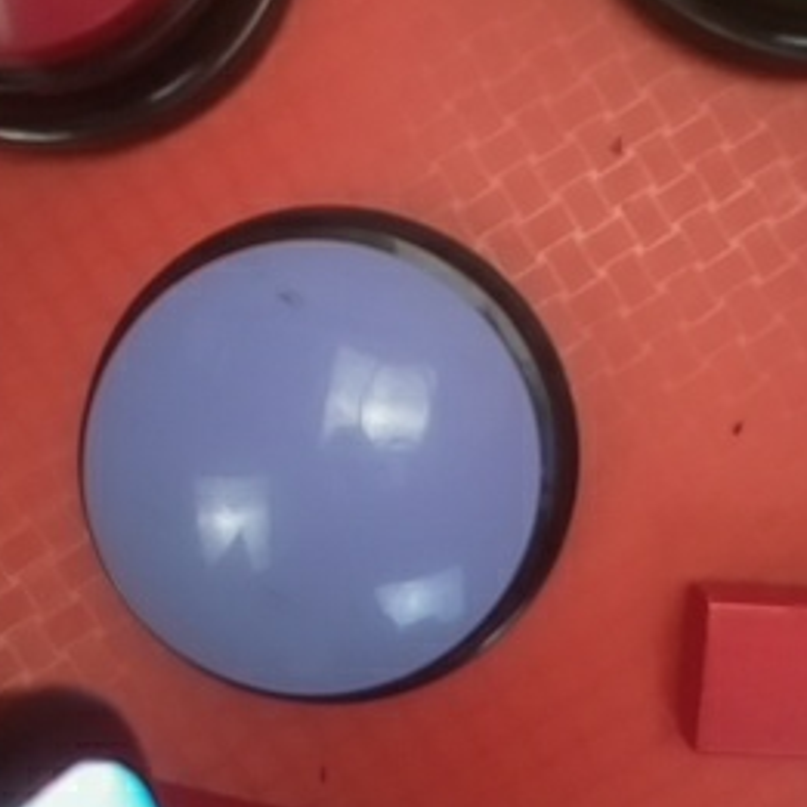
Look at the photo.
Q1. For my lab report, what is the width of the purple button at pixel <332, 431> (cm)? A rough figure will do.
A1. Roughly 8 centimetres

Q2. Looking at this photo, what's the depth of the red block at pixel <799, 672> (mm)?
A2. Roughly 180 millimetres

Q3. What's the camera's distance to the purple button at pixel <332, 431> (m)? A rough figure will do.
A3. Roughly 0.15 metres

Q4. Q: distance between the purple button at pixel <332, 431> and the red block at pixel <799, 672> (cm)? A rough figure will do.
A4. Roughly 9 centimetres

